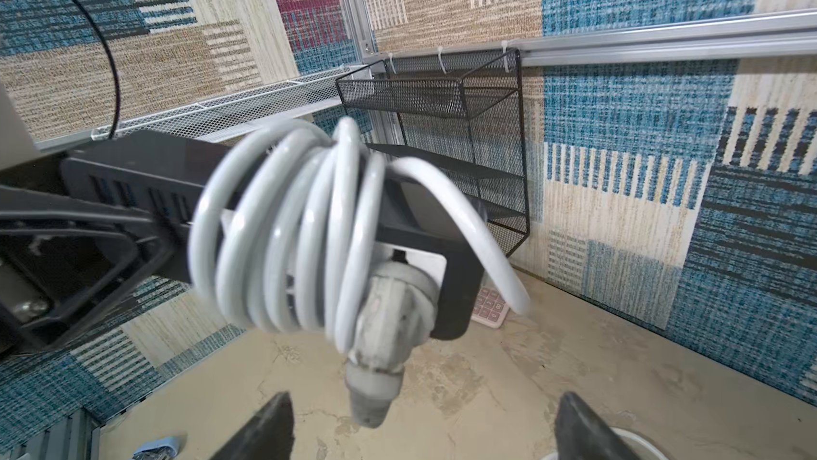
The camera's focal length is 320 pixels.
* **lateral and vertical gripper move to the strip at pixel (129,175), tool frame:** left by 0.116 metres / up by 0.050 metres
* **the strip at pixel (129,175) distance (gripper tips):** 0.139 metres
